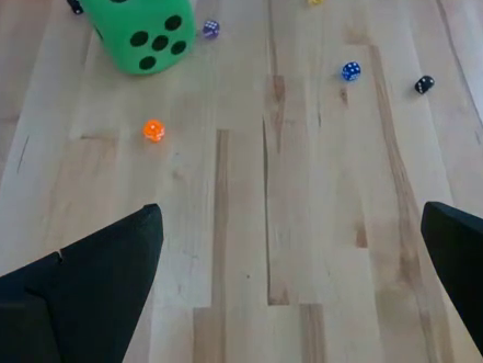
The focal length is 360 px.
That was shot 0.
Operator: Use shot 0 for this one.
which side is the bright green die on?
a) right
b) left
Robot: b
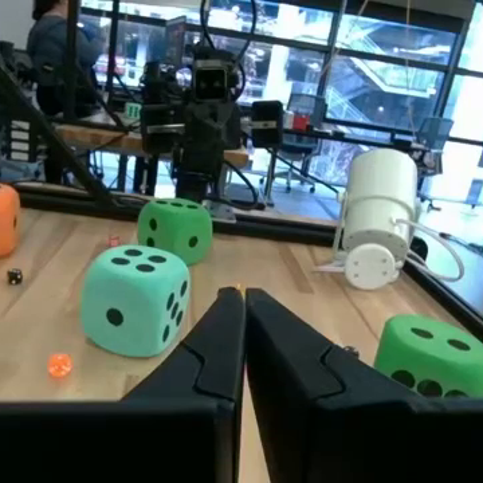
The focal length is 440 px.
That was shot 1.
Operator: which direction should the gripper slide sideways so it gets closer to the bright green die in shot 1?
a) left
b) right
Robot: b
